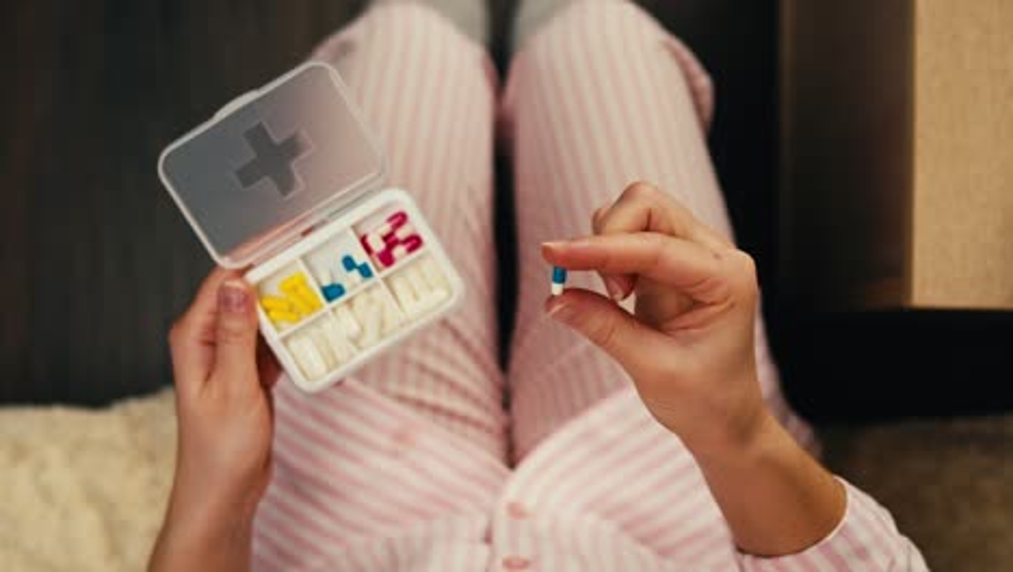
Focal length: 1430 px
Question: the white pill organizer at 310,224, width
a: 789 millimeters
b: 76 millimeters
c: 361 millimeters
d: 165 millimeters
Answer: b

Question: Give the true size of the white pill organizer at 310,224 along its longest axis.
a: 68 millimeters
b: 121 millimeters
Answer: b

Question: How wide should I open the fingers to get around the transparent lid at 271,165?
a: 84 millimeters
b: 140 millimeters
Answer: a

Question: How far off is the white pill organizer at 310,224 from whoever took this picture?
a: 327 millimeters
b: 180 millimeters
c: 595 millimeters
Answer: c

